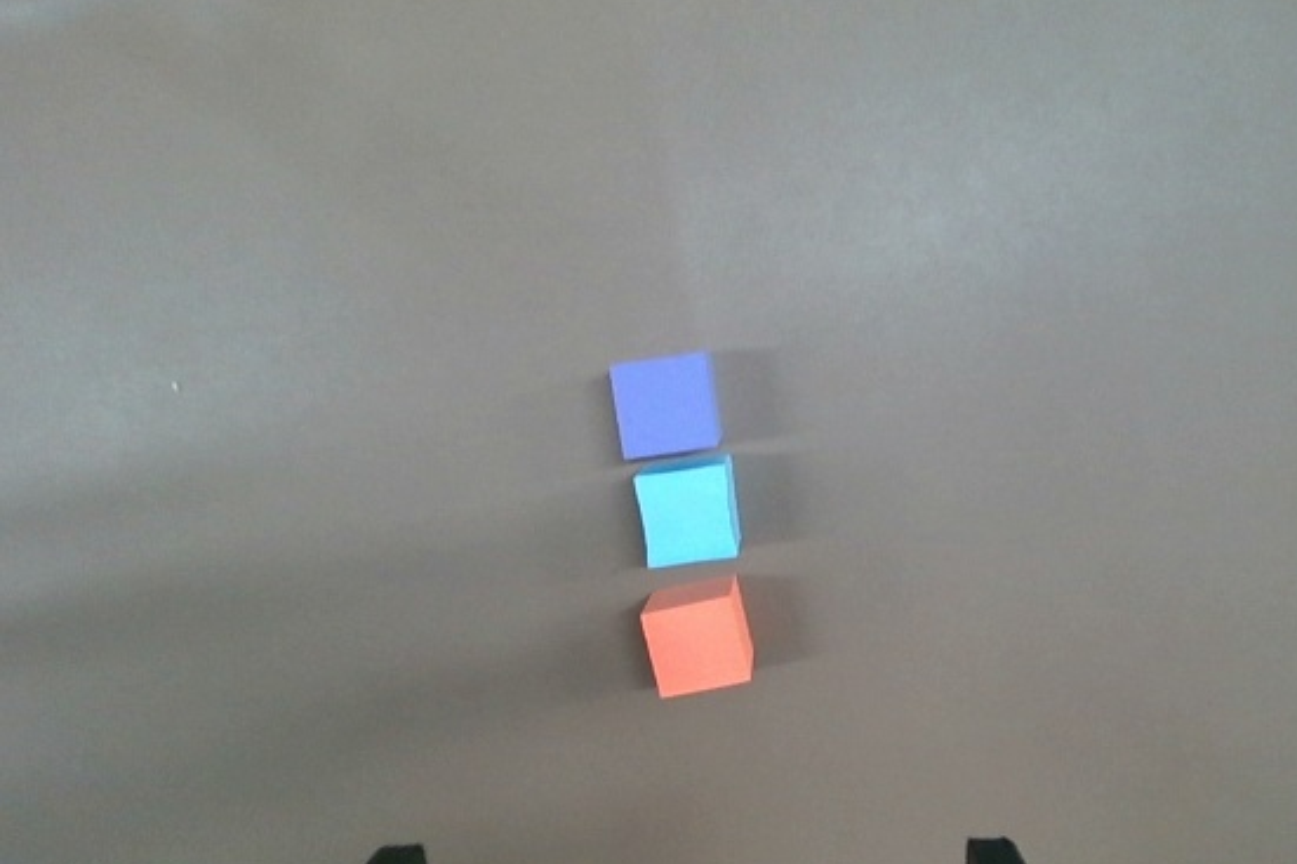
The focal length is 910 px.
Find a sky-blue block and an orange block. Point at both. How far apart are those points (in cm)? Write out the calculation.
Sky-blue block: at (688, 497), depth ~ 58.7 cm
Orange block: at (697, 636), depth ~ 60.7 cm
Gap across the image ~ 9.2 cm
Depth gap = 60.7 - 58.7 = 2.0 cm
Straight-line distance = sqrt(gap across the image**2 + depth gap**2) = sqrt(9.2**2 + 2.0**2) = 9.4 cm
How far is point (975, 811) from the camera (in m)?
0.69
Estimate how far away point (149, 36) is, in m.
0.59
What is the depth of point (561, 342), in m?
0.62
